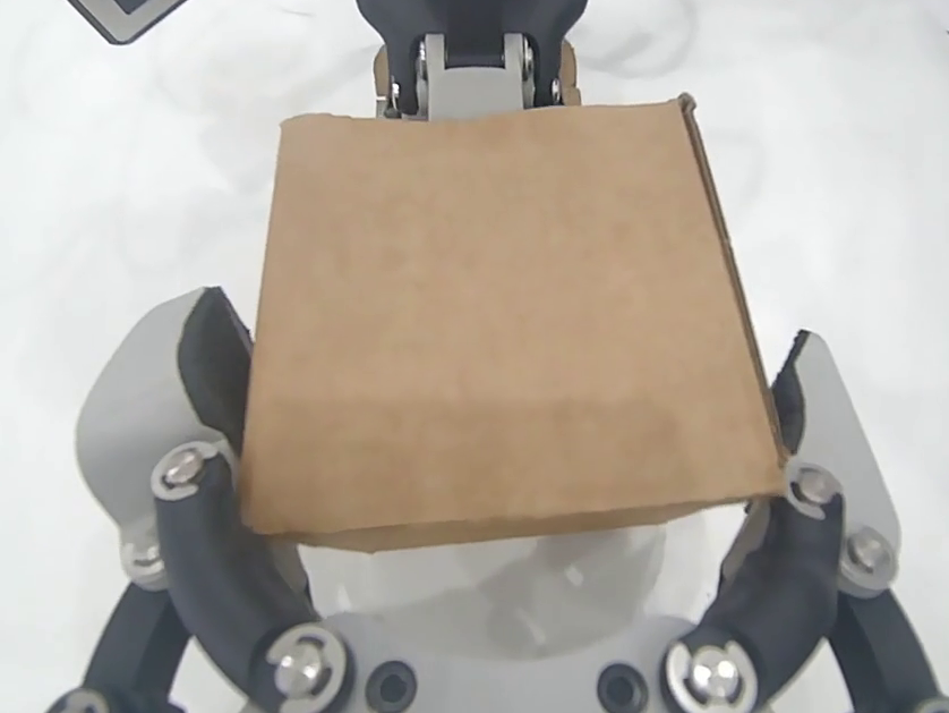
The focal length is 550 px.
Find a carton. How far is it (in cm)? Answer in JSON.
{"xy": [499, 266], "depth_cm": 9.3}
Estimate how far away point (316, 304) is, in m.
0.090
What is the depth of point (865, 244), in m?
0.190
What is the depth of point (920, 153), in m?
0.210
